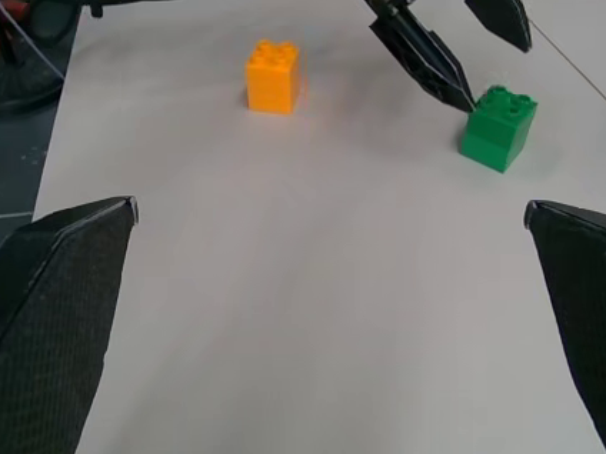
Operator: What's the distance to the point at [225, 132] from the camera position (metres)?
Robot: approx. 0.379 m
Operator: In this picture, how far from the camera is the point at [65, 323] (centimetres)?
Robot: approx. 7.2 cm
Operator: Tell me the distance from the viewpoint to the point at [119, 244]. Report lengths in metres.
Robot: approx. 0.094 m
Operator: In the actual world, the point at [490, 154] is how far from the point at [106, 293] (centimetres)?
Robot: approx. 29.8 cm
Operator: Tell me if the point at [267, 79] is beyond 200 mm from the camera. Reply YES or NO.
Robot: YES
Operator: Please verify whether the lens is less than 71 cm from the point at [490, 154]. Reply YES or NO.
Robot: YES
